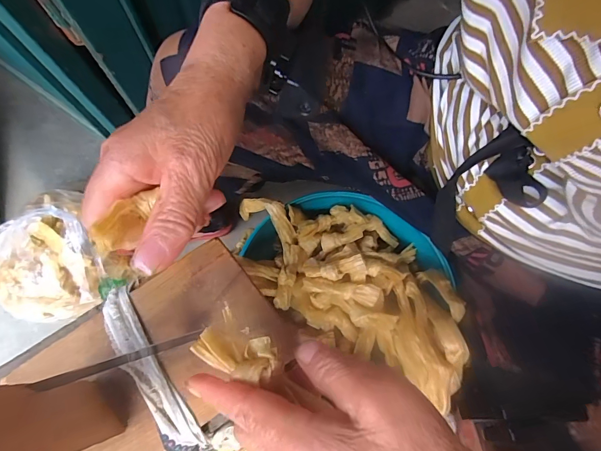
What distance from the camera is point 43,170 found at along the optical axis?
740mm

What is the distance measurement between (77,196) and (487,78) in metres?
0.675

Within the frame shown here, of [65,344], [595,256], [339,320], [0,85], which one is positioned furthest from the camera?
[0,85]

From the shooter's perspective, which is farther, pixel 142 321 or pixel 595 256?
pixel 595 256

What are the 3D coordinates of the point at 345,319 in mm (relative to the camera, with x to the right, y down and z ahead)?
(59, 123, 492)

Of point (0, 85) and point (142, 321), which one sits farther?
point (0, 85)

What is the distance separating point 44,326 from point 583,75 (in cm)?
81.5

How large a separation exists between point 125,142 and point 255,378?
0.138 meters

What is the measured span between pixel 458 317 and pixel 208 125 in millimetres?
354

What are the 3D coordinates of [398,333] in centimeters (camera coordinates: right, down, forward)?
(11.6, 12.7, 44.2)

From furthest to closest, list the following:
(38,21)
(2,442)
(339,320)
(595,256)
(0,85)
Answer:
(0,85) > (339,320) > (38,21) > (595,256) > (2,442)

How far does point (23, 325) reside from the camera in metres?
0.668

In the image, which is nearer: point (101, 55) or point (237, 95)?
point (237, 95)

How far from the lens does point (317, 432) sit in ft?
0.530

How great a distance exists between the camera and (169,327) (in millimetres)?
257

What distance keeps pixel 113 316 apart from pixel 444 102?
0.343 m

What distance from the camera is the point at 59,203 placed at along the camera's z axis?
0.646 metres

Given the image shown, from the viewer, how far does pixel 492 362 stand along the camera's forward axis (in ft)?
1.262

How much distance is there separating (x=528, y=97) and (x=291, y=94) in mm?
151

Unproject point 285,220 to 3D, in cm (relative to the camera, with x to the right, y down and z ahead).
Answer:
(-1.9, -0.7, 46.5)

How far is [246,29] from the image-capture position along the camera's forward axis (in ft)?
0.725

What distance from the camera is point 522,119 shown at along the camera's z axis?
24.0cm

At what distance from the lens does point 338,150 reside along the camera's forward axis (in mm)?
357
